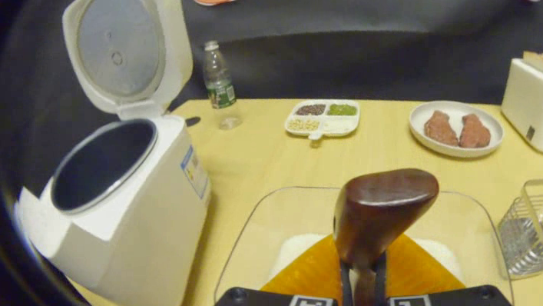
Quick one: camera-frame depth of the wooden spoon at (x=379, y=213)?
0.066 m
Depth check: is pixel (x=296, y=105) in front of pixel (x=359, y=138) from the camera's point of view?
no
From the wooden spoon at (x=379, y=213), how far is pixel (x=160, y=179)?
0.233 m
